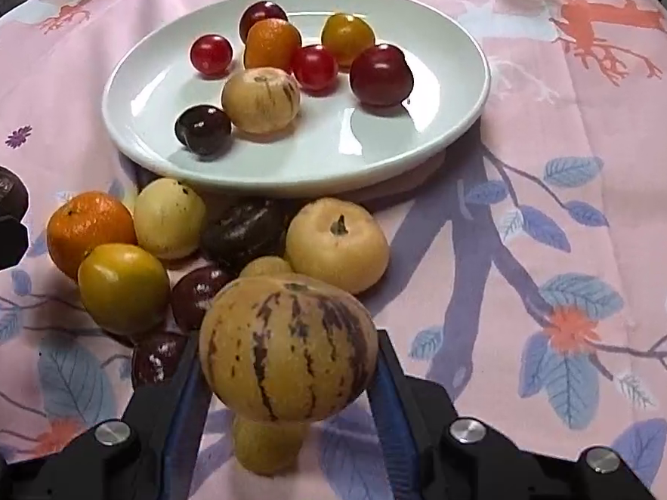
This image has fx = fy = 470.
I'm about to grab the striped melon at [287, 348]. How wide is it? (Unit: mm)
40 millimetres
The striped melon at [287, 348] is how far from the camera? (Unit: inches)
3.7 inches
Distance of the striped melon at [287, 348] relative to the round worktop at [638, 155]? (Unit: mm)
279 millimetres
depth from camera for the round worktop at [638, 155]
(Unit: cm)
23.9 centimetres
